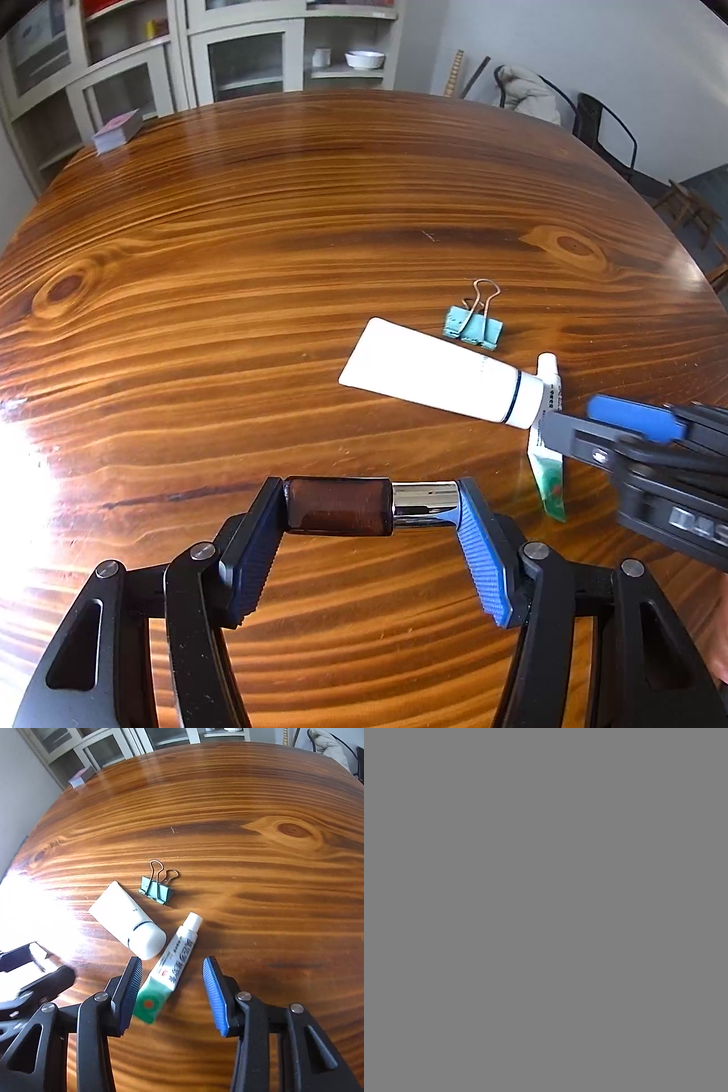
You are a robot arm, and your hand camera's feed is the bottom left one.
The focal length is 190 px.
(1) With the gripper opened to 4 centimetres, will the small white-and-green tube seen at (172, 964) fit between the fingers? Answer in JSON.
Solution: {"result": true}
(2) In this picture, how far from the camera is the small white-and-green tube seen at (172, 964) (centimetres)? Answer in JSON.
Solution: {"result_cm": 13.2}
